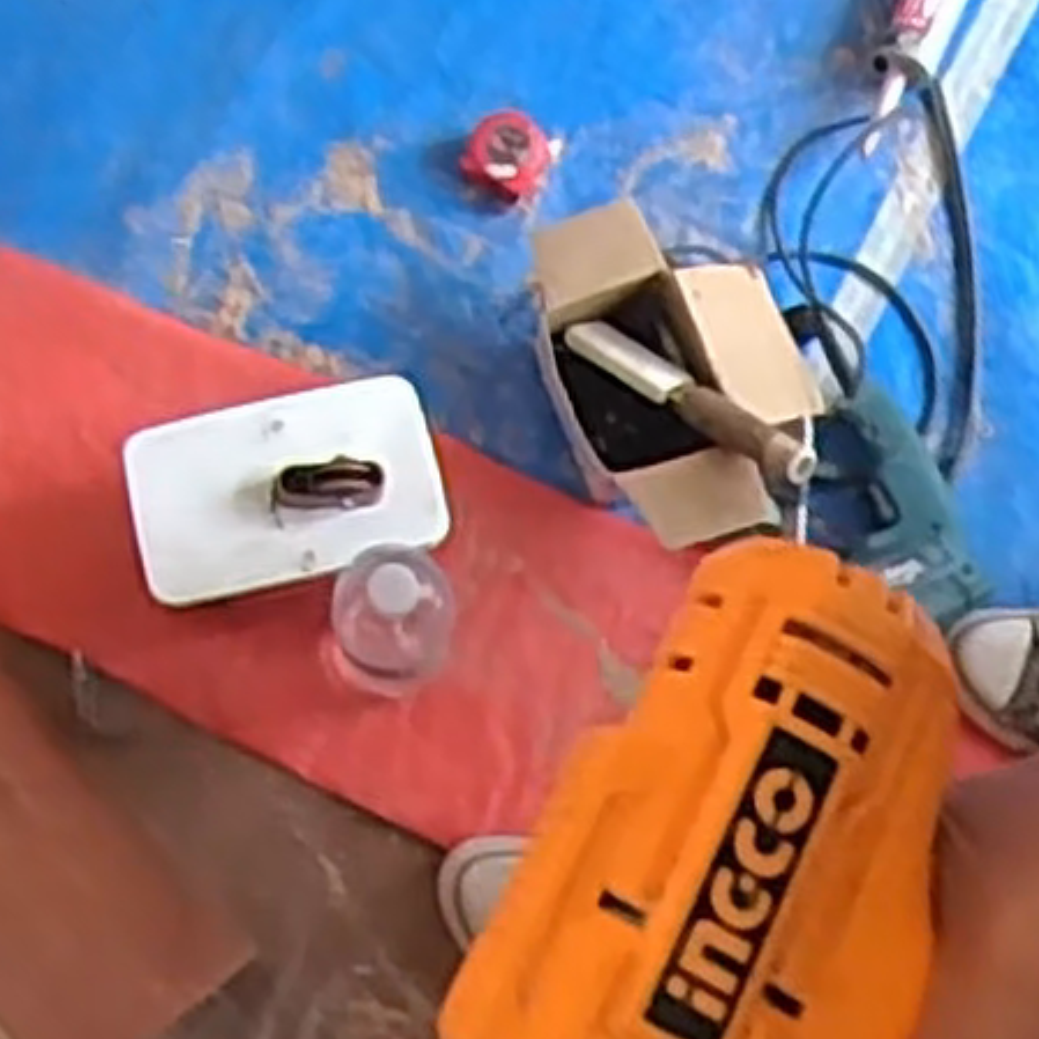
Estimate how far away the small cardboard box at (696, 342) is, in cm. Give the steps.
Edges: (606, 204), (744, 536)
Physical size ≈ 27.7 cm
Size in pixels = sqrt((744 - 606)^2 + (536 - 204)^2) = 360 px
Focal length ≈ 1660 px
Depth = focal length * physical size / size in pixels = 1660 * 27.7 / 360 = 127.7 cm
